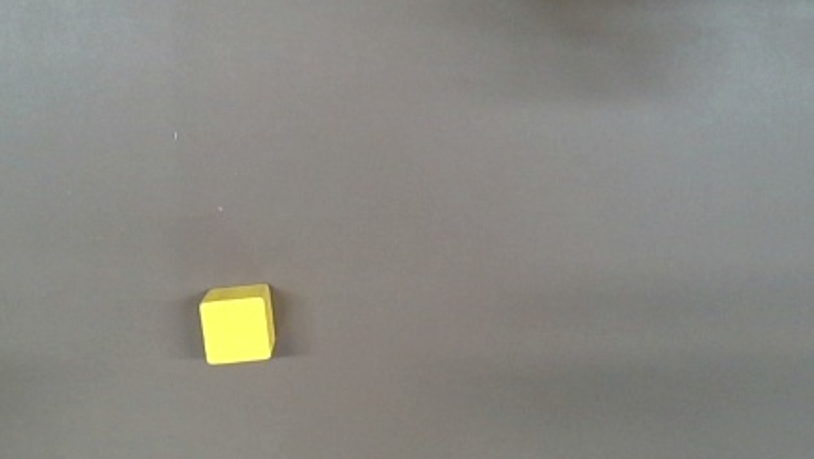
Query: Determine whether the block near <237, 328> is narrower than 3in.
Result: Yes
Query: From this vantage point, how far off is the block near <237, 328>? Tell me briefly.
Result: Roughly 21in.
